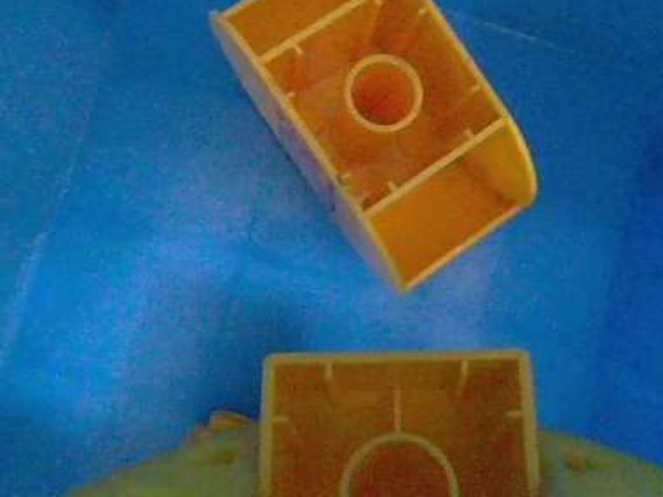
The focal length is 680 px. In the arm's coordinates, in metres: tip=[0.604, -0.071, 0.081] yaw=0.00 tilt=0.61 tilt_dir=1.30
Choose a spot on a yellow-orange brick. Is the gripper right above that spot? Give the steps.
Yellow-orange brick: at (398, 490)
Going straight down, the gripper lands at: (400, 466)
Error right in the picture: about -0.002 m
Error up in the picture: about 0.001 m
Picture right, in the arm's axes = (cos(yaw), sin(yaw)) = (cos(0.00), sin(0.00)) = (1.000, 0.000)
Picture up, in the arm's axes = (-sin(yaw), cos(yaw)) = (0.000, 1.000)
Move = error right * picture right + error up * picture up = -0.002 * (1.000, 0.000) + 0.001 * (0.000, 1.000) = (-0.002, 0.001) m
New position = tip + move = (0.604, -0.071) + (-0.002, 0.001) = (0.602, -0.070) m
Distance to move = sqrt((-0.002)^2 + 0.001^2) = 0.002 m
Lined up (within 0.02 m)? 0.002 < 0.02, so yes
